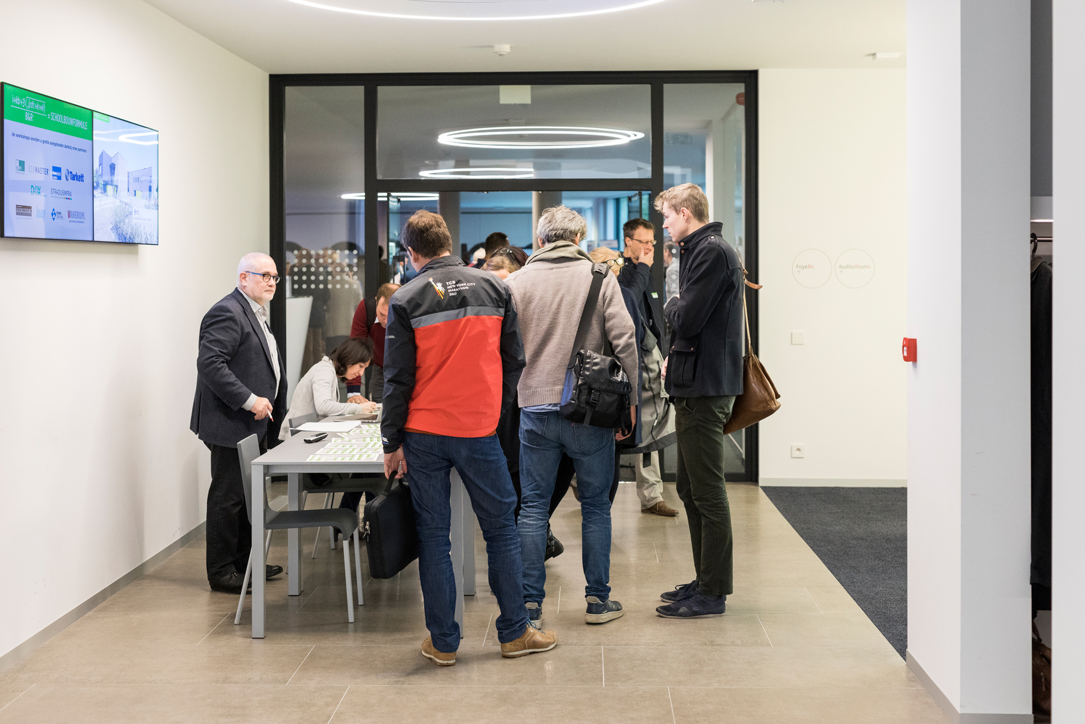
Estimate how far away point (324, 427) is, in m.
4.42
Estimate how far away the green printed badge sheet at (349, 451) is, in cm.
372.3
